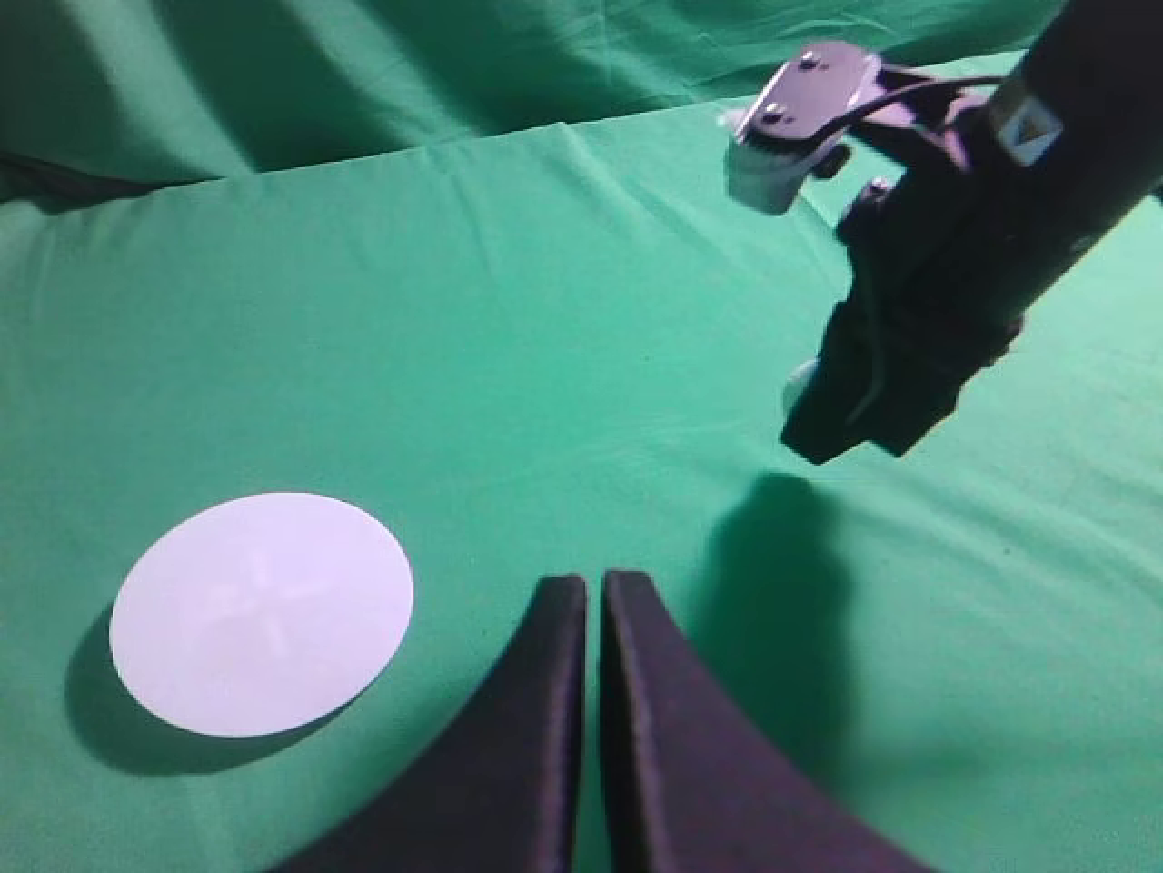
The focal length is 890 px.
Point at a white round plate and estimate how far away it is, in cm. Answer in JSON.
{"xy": [260, 612], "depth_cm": 37.2}
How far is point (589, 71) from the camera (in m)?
0.718
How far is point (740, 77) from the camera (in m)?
0.759
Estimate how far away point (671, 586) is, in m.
0.381
